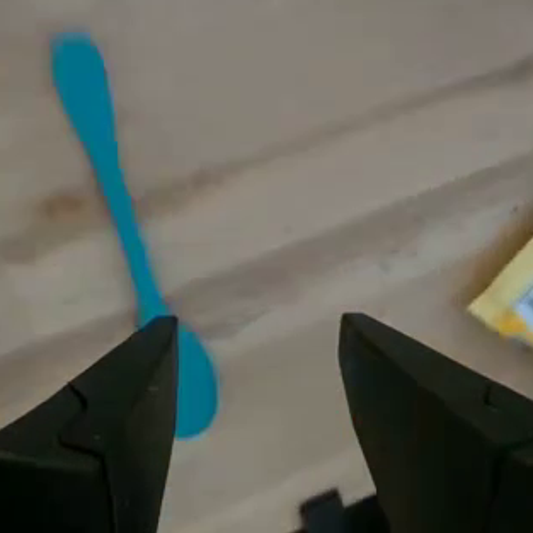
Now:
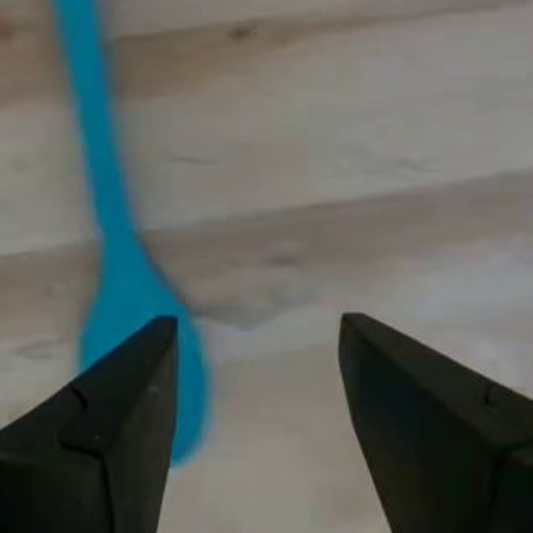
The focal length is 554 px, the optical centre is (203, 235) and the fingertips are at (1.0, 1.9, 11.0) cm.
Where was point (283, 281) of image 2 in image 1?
[246, 305]
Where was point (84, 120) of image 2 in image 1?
[124, 240]
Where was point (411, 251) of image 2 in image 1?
[312, 272]
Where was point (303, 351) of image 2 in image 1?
[266, 345]
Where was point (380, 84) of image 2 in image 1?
[280, 185]
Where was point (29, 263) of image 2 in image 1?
[99, 325]
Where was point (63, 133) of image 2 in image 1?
[113, 252]
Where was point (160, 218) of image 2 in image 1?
[173, 284]
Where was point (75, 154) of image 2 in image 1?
[120, 260]
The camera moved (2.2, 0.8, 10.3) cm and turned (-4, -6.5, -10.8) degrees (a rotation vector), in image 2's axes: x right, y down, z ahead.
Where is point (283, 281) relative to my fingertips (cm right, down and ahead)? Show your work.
Same point in image 1: (246, 305)
Lens distortion: small
Corrected for the turn = (246, 305) rotated by (4, 6.5, 10.8) degrees = (299, 280)
Disparity in x = 299 − 283 = 16 px
Pixels from centre = 299 − 203 = 96 px
Depth = (focal length × move right − pixels from centre × move ahead) ÷ disparity = (554 × 2.2 − 96 × 10.3) ÷ 16 = (1218.8 − 988.8) ÷ 16 = 230 ÷ 16 = 14.4 cm
Right of the camera = (x − centre x) × depth ÷ focal length = (283 − 203) × 14.4 ÷ 554 = 2.1 cm
Down from the camera = (y − centre y) × depth ÷ focal length = (281 − 235) × 14.4 ÷ 554 = 1.2 cm
From the fingertips = (right, down, depth) − fingertips = (2.1, 1.2, 14.4) − (1.0, 1.9, 11.0) = (1.1, -0.7, 3.4) cm
Would the fingertips close on that exact spot? no
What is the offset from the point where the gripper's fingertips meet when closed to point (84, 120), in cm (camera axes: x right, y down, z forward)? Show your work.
Same point in image 1: (124, 240)
Lens distortion: small
Corrected for the turn = (124, 240) rotated by (4, 6.5, 10.8) degrees = (191, 193)
Disparity in x = 191 − 84 = 107 px
Pixels from centre = 191 − 203 = -12 px
Depth = (focal length × move right − pixels from centre × move ahead) ÷ disparity = (554 × 2.2 − (-12) × 10.3) ÷ 107 = (1218.8 − (-123.6)) ÷ 107 = 1342.4 ÷ 107 = 12.5 cm
Right of the camera = (x − centre x) × depth ÷ focal length = (84 − 203) × 12.5 ÷ 554 = -2.7 cm
Down from the camera = (y − centre y) × depth ÷ focal length = (120 − 235) × 12.5 ÷ 554 = -2.6 cm
From the fingertips = (right, down, depth) − fingertips = (-2.7, -2.6, 12.5) − (1.0, 1.9, 11.0) = (-3.7, -4.5, 1.5) cm
Would the fingertips close on that exact spot? no
